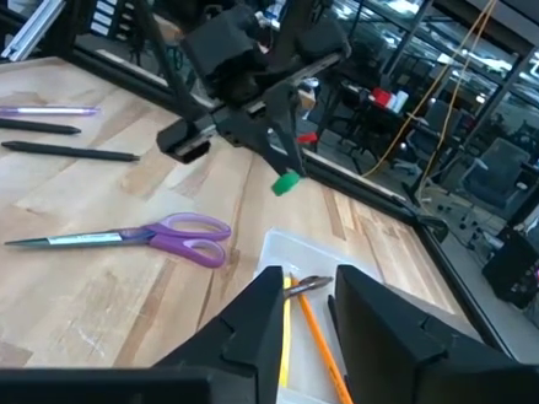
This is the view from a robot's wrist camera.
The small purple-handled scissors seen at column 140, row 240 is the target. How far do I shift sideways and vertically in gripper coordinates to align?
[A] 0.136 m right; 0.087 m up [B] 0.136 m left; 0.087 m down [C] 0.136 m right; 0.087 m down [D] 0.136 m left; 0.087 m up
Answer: B
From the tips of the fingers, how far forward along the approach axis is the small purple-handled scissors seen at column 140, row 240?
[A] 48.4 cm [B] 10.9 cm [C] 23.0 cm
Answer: C
